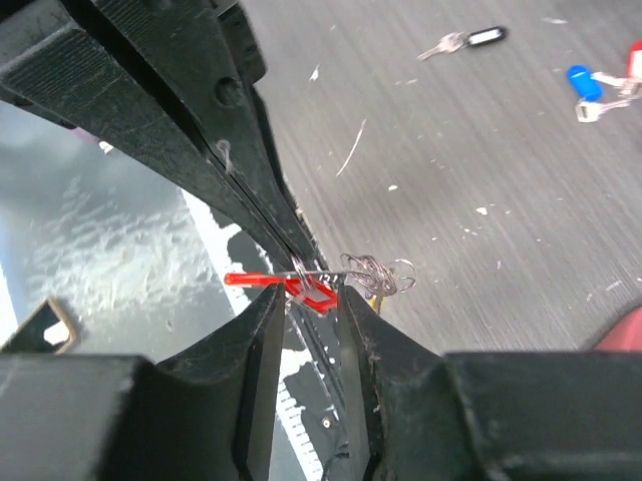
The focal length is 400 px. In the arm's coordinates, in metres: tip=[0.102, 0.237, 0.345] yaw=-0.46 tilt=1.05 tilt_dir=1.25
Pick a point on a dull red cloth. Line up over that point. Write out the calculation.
Dull red cloth: pixel (625, 336)
Going straight down, the gripper lands at: (380, 304)
Error right in the image ≈ 0.239 m
Error up in the image ≈ -0.032 m
Image right, in the arm's axes = (cos(yaw), sin(yaw)) = (cos(-0.46), sin(-0.46)) = (0.896, -0.444)
Image up, in the arm's axes = (-sin(yaw), cos(yaw)) = (0.444, 0.896)
Move = error right · image right + error up · image up = 0.239 · (0.896, -0.444) + (-0.032) · (0.444, 0.896) = (0.200, -0.135) m
Target = tip + move = (0.102, 0.237) + (0.200, -0.135) = (0.302, 0.102) m
Length of the move = √(0.200² + (-0.135)²) = 0.241 m
Lined up already (within 0.02 m)? 0.241 ≥ 0.02, so no
